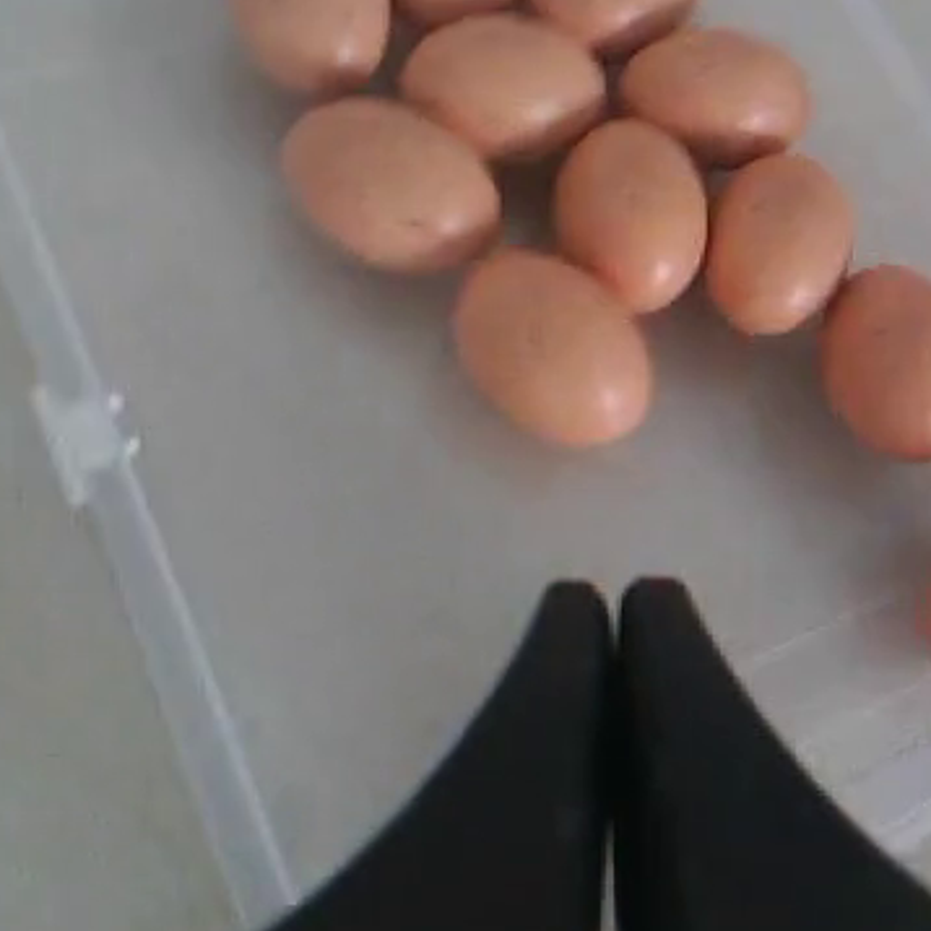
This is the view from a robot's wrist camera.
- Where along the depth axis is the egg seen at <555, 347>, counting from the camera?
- Roughly 12.1 in from the viewpoint.
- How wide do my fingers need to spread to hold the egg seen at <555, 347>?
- Approximately 2.2 in.
